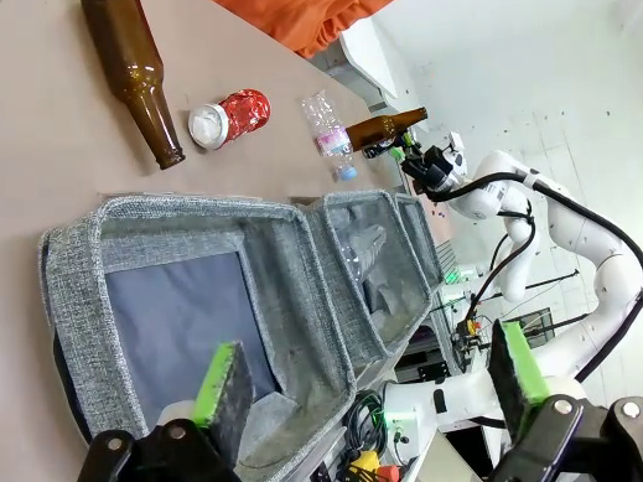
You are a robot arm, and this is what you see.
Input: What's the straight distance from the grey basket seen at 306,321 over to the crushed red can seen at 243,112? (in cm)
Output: 24.8 cm
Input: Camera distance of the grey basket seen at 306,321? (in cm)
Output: 47.8 cm
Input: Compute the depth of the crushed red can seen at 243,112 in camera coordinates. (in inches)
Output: 19.6 in
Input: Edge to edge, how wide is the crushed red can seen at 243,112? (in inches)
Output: 1.7 in
